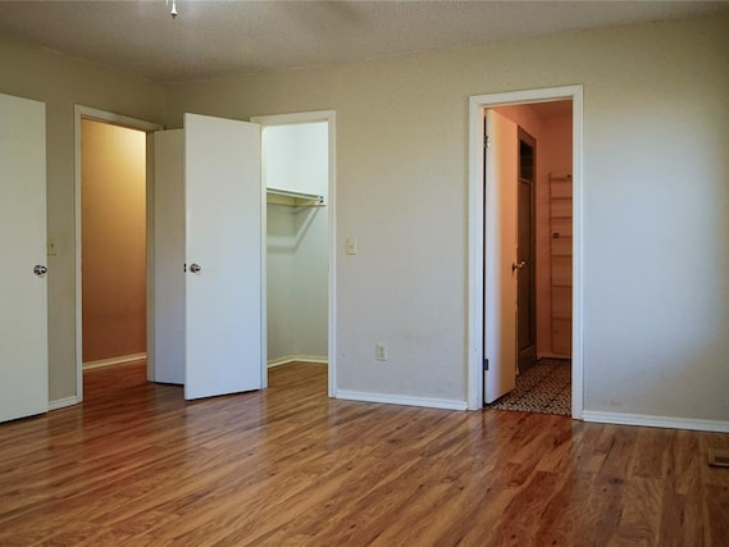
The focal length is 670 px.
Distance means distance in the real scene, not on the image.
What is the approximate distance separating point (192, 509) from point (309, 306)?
3.83 metres

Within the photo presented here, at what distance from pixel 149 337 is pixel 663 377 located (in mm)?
3833

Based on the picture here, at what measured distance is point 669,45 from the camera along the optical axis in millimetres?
3880

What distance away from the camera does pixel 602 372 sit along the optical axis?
160 inches

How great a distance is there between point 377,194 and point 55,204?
2.17 meters

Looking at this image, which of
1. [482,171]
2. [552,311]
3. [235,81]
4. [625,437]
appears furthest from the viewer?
[552,311]

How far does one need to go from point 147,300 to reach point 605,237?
3.55 meters

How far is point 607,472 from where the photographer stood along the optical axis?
3.10 metres

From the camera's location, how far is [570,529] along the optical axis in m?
2.45

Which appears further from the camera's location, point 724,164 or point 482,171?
point 482,171

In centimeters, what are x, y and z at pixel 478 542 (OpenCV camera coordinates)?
(40, 94, 234)

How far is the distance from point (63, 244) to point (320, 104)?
2.03 metres

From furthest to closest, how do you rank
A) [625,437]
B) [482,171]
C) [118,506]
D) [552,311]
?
[552,311]
[482,171]
[625,437]
[118,506]

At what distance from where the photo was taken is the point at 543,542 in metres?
2.33

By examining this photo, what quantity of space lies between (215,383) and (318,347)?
5.49 ft

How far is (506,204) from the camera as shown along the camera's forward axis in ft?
16.0

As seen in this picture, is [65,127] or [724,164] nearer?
[724,164]

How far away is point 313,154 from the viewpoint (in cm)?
641

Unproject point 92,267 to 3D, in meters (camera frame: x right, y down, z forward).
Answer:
(-2.50, -0.06, 6.26)

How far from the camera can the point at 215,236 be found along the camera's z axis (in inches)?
192

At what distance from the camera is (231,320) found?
498 cm

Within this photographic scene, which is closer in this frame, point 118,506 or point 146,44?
point 118,506

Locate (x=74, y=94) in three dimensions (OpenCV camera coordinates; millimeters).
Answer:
(-2007, -1244, 4725)
